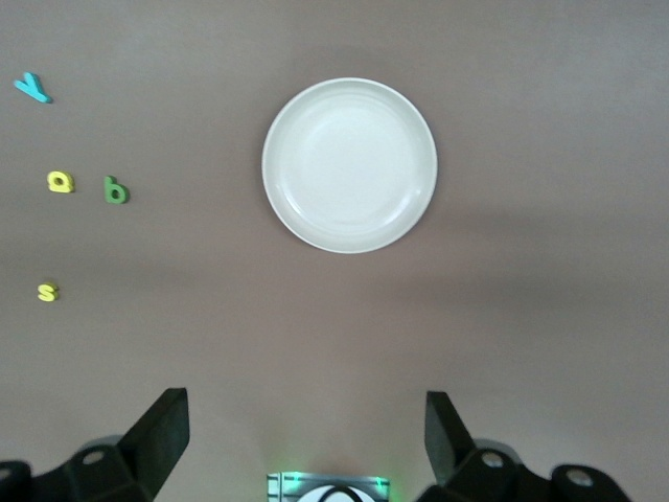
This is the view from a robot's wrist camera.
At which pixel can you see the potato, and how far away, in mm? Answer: not in view
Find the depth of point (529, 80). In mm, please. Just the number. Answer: 446
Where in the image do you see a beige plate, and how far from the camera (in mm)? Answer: (349, 164), 475 mm
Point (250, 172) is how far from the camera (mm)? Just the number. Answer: 486
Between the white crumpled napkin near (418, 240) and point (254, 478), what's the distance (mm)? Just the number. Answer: not in this picture
